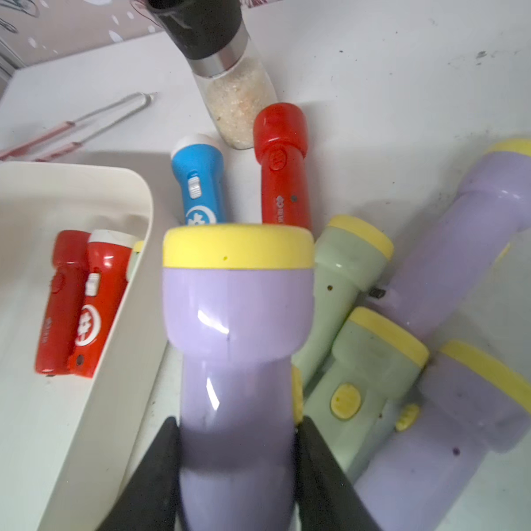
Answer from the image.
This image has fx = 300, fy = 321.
Input: Suppose a cable pulls the purple torch at (238,271) and the blue flashlight at (197,157) toward the lens at the same speed. Does the blue flashlight at (197,157) arrive first?
Output: no
Input: Which way do you tap the red flashlight at (70,242), right or left in this view, to open the gap between it and the purple torch at (238,271)?
Output: left
Input: Which side of centre would the red flashlight at (70,242) appear on in a copy of this photo wrongly mirrored left-to-right twice, left or right?
Output: left
